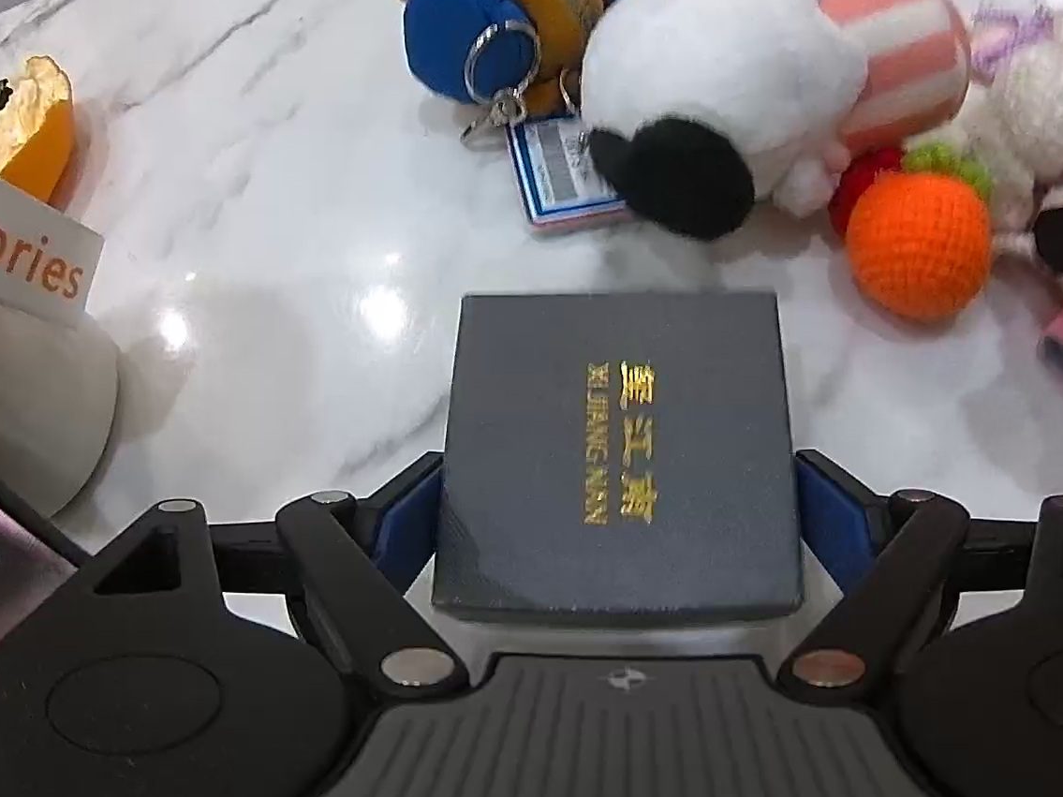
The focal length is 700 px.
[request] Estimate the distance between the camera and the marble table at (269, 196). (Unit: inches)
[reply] about 8.9 in
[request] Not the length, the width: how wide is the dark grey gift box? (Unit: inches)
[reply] about 2.7 in
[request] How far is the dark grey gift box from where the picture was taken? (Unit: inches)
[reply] about 5.2 in
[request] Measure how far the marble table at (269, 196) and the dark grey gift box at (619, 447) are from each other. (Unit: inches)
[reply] about 6.8 in
